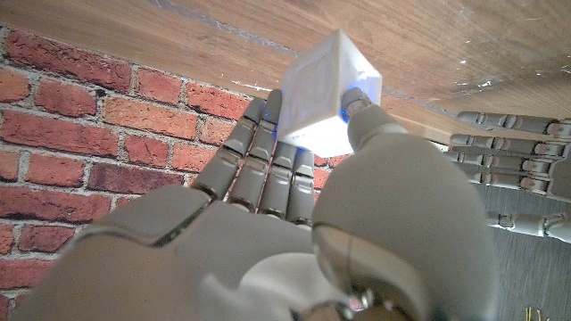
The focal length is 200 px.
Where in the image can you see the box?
(326, 94)

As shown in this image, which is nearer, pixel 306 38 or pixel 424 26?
pixel 424 26

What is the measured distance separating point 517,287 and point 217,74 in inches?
85.17

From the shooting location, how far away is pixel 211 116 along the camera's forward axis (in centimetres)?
49.4

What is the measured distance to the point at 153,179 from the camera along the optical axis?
46.4cm

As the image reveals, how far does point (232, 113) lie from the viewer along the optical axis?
51.0 centimetres

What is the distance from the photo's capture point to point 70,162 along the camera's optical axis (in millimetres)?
409

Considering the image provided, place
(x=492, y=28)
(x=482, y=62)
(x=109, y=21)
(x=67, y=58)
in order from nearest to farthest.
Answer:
1. (x=492, y=28)
2. (x=482, y=62)
3. (x=109, y=21)
4. (x=67, y=58)

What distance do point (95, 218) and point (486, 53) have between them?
0.703 metres

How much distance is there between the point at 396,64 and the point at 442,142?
597mm

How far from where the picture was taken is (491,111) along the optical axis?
1.173 ft

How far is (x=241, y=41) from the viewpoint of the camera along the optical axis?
271 millimetres

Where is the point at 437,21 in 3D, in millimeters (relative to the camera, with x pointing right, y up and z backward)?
(135, 121, -179)

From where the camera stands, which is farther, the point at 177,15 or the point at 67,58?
the point at 67,58

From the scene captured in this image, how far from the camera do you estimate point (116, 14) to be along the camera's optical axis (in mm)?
260

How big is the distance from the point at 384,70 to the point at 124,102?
1.680 feet

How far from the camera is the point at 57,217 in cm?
41.2

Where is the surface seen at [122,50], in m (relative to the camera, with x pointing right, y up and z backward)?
(-0.313, 0.203, -0.374)
